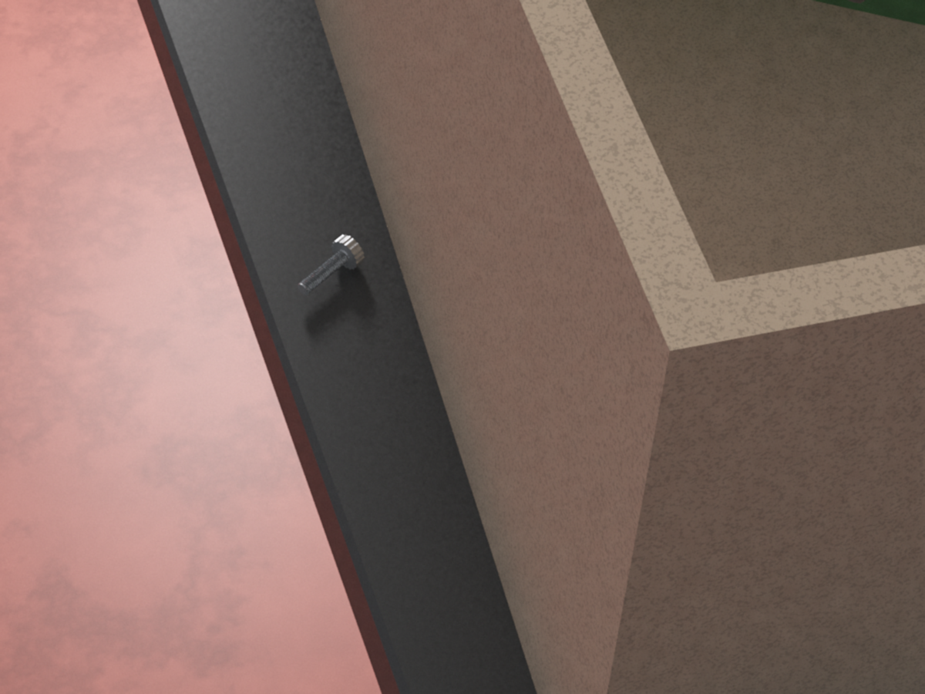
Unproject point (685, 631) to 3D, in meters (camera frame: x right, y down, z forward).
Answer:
(0.043, 0.055, 0.353)

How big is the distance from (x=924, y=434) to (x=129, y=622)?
3.804 feet

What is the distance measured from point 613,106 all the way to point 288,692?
1.11 metres

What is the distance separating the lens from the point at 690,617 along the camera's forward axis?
13.74 inches

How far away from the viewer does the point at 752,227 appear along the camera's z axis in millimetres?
530

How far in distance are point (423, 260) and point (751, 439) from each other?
18.8cm

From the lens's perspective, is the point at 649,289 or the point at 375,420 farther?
the point at 375,420

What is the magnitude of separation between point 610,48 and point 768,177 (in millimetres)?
71

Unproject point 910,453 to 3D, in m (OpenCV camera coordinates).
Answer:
(0.079, 0.019, 0.324)

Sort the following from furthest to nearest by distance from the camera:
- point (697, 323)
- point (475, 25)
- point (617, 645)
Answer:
point (475, 25) → point (617, 645) → point (697, 323)

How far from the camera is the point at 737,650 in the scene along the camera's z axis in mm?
364

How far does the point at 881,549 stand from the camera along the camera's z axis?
1.141ft

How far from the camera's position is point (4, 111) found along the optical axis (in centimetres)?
176.9

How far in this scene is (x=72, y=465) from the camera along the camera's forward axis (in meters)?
1.50

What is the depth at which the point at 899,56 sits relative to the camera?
580 mm

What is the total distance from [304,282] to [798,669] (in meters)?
0.19

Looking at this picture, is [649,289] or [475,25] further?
[475,25]

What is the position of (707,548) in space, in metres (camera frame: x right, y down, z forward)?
(0.044, 0.036, 0.331)

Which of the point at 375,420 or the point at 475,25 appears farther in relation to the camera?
the point at 375,420

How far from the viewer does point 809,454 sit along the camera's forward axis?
315 mm

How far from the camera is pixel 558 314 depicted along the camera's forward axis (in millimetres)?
348

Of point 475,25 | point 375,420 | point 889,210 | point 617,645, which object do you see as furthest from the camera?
point 889,210
